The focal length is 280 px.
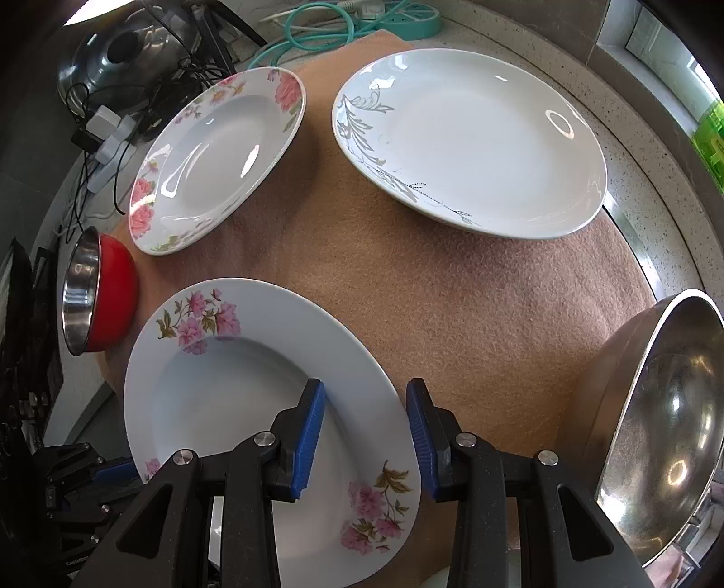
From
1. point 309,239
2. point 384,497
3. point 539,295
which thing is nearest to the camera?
point 384,497

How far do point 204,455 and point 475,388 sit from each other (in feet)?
0.560

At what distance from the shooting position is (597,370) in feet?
0.290

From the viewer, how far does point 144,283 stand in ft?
0.618

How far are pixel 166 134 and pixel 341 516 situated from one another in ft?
1.106

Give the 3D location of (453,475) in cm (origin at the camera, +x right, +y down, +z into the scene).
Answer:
(2.5, 4.4, 6.6)

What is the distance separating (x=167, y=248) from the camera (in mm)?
147

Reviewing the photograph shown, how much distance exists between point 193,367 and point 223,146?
179 mm

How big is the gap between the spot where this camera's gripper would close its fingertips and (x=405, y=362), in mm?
26

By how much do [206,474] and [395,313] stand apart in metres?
0.113

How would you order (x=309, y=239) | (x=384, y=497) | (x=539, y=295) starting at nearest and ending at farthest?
(x=384, y=497), (x=539, y=295), (x=309, y=239)

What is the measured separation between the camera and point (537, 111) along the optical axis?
13.4 cm

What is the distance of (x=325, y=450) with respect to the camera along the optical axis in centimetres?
13.0

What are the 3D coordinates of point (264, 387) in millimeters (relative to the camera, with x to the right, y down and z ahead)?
(-54, 40, 142)

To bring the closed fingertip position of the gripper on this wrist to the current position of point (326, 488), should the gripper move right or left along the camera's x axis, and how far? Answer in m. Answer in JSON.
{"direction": "left", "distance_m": 0.021}

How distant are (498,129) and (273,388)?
224mm

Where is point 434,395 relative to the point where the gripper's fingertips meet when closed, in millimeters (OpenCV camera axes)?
(35, 5, 6)

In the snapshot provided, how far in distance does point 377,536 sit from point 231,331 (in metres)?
0.130

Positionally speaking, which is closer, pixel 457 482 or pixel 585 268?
pixel 457 482

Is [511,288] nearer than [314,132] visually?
Yes

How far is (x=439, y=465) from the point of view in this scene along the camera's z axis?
6.8cm

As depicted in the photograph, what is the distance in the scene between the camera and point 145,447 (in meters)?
0.134

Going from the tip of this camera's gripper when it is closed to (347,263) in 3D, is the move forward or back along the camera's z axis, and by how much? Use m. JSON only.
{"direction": "forward", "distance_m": 0.023}

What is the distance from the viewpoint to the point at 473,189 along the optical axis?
14.6 centimetres

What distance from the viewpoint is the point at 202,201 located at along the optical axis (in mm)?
178

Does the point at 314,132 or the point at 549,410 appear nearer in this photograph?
the point at 549,410

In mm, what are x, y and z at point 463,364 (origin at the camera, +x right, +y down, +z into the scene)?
(51, 25, 135)
